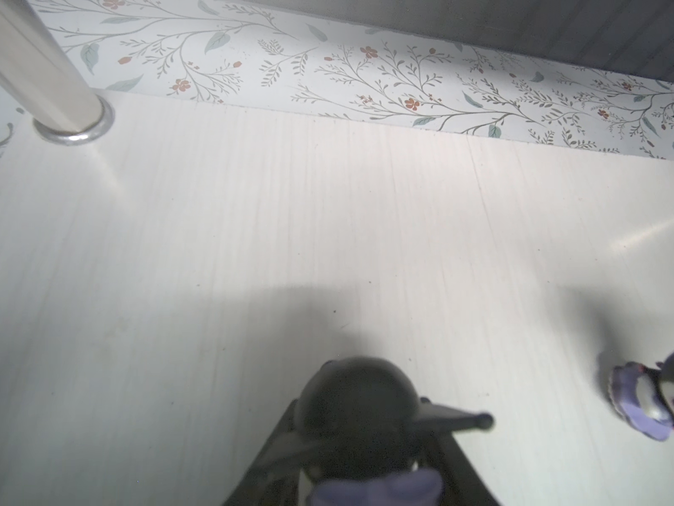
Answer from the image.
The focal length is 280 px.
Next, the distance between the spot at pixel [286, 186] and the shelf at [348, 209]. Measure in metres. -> 0.034
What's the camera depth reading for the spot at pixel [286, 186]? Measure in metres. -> 0.148
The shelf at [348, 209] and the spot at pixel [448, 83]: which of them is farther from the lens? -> spot at pixel [448, 83]
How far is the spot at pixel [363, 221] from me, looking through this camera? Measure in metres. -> 0.146
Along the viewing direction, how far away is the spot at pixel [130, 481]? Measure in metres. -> 0.098
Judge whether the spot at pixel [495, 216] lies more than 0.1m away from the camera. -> Yes
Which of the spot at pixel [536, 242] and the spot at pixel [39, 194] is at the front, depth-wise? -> spot at pixel [39, 194]
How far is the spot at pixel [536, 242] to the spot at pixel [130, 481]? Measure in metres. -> 0.206
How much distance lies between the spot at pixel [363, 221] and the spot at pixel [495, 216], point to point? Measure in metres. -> 0.080
